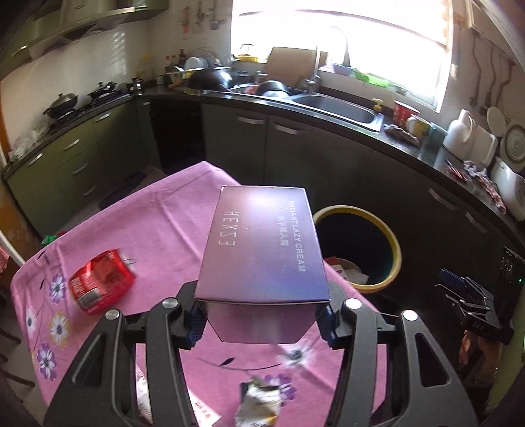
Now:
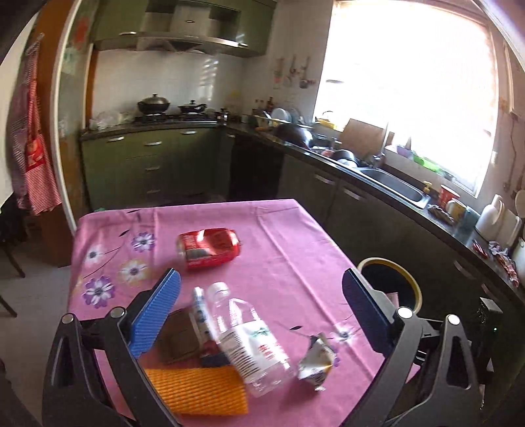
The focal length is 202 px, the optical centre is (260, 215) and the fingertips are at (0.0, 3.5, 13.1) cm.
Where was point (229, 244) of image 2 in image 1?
[117, 271]
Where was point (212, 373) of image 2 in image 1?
out of view
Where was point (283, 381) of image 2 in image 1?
out of view
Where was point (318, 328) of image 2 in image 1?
[257, 356]
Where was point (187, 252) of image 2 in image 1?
[79, 301]
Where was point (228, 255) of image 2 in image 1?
[120, 286]
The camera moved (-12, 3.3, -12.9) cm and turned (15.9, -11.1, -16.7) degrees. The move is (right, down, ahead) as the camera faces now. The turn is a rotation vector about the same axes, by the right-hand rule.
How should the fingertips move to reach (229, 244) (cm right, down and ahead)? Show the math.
Same point in image 1: (117, 271)
Lens distortion: too large to triangulate
Depth: about 35.9 cm
Right of the camera = (x - centre x) * depth / focal length = (229 - 260) * 35.9 / 202 = -5.5 cm
Down from the camera = (y - centre y) * depth / focal length = (244 - 215) * 35.9 / 202 = 5.2 cm
From the fingertips = (right, down, depth) - fingertips = (-5.5, 5.2, 35.9) - (0.0, 3.5, 13.1) = (-5.5, 1.7, 22.8) cm
If I closed now, would that point be between the fingertips? no
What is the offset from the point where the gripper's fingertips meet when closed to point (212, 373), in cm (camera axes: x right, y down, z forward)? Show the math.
Same point in image 1: out of view, so can't triangulate
Depth: about 17.9 cm
Right of the camera: about -5.6 cm
Down from the camera: about 18.7 cm
From the fingertips = (right, down, depth) - fingertips = (-5.6, 18.7, 17.9) - (0.0, 3.5, 13.1) = (-5.6, 15.2, 4.8) cm
If I closed now, would that point be between the fingertips? no
